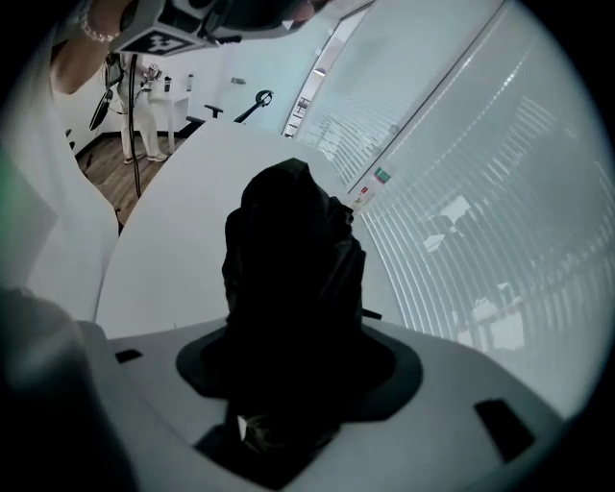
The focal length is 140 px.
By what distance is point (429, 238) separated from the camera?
0.328 metres

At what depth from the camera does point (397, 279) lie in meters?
0.388

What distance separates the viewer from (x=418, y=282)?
0.338 metres

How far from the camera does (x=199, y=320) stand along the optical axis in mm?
151

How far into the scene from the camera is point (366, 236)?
0.453 metres

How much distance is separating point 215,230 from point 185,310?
138 mm

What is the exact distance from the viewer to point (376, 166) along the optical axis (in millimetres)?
448

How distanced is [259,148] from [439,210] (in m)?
0.602

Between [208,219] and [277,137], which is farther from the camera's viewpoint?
[277,137]

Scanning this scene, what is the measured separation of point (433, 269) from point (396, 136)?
427 mm

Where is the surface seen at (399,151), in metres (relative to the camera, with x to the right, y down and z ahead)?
(0.311, -0.315, 0.395)

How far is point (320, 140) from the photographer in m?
0.838

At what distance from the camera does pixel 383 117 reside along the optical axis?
425mm

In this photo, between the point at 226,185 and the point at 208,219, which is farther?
the point at 226,185

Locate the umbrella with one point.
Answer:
(288, 250)

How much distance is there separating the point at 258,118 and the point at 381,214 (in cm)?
203.6

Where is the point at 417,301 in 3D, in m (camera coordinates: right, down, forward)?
(0.304, 0.158, 0.330)

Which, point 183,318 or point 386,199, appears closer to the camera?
point 183,318
